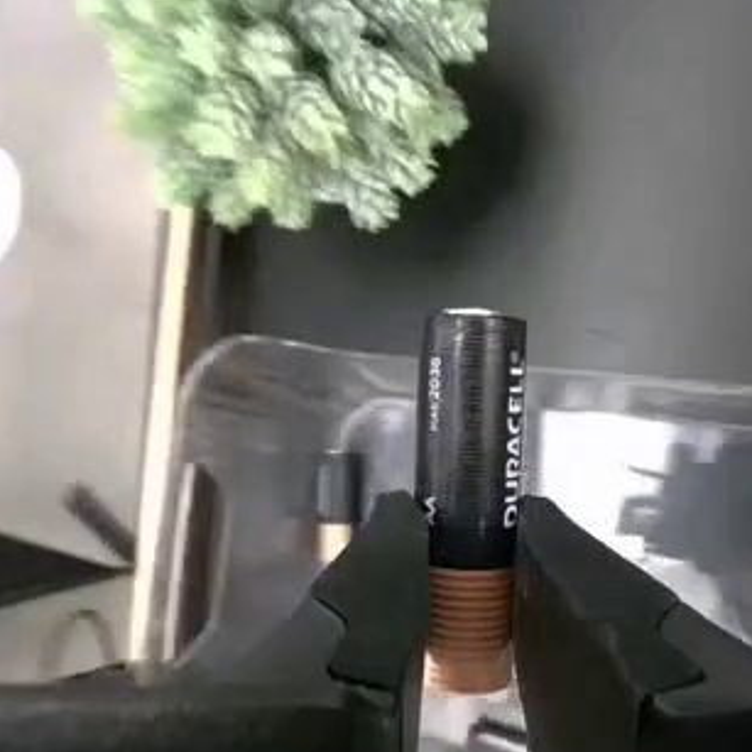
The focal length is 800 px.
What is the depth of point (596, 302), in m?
0.35
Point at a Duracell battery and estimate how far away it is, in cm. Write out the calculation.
Position in the image: (473, 341)
Opposite edges: (459, 692), (474, 310)
Size in the image = √((474 - 459)² + (692 - 310)²) = 382 px
Real size ≈ 5.0 cm
Distance = focal length × real size / size in the image = 800 × 5.0 / 382 = 10.5 cm
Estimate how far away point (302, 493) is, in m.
0.39
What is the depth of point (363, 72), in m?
0.27
